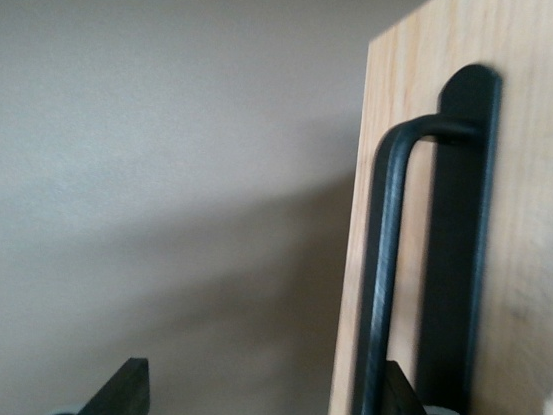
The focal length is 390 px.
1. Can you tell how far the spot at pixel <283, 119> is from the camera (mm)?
Approximately 366 millimetres.
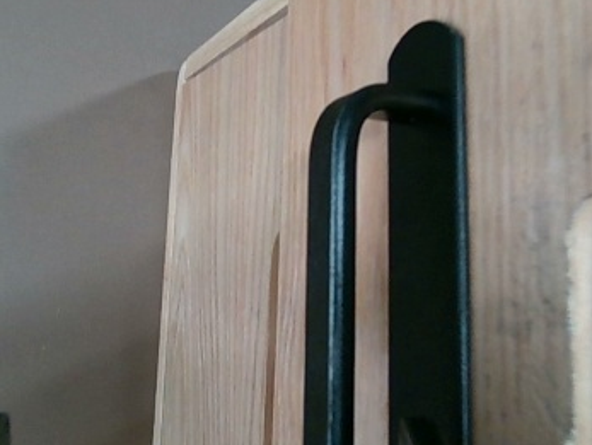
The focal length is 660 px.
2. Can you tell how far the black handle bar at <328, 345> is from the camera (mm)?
Approximately 160 millimetres.
